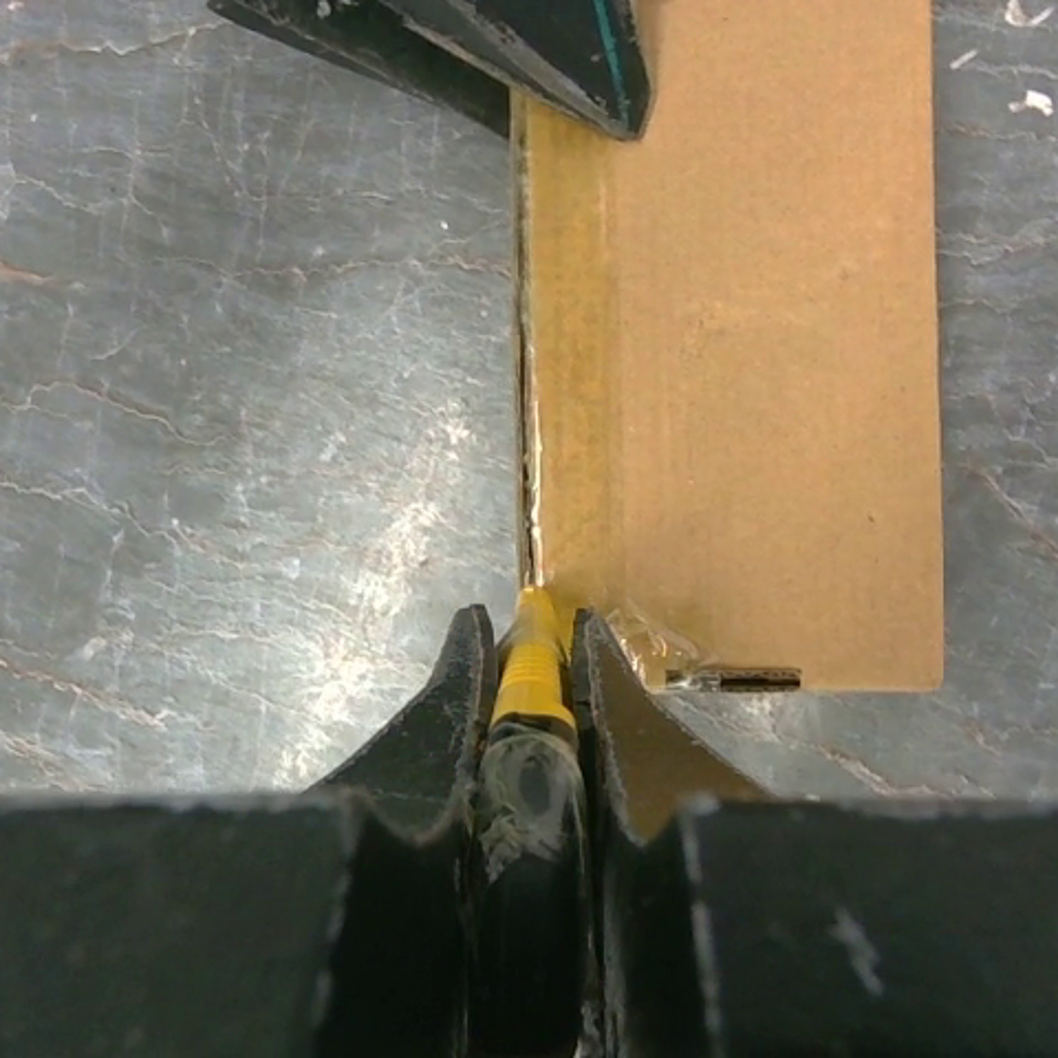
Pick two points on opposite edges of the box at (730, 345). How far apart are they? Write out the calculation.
Real span ~ 9.4 cm
Opposite edges: (521, 350), (935, 341)
Span in pixels = sqrt((935 - 521)**2 + (350 - 341)**2) = 414 px
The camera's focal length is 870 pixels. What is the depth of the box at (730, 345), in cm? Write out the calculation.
Distance = focal length * real span / span in pixels = 870 * 9.4 / 414 = 19.8 cm
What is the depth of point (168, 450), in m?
0.27
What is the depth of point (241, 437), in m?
0.27
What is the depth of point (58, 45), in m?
0.27
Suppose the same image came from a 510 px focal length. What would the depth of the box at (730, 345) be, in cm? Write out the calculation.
Distance = focal length * real span / span in pixels = 510 * 9.4 / 414 = 11.6 cm
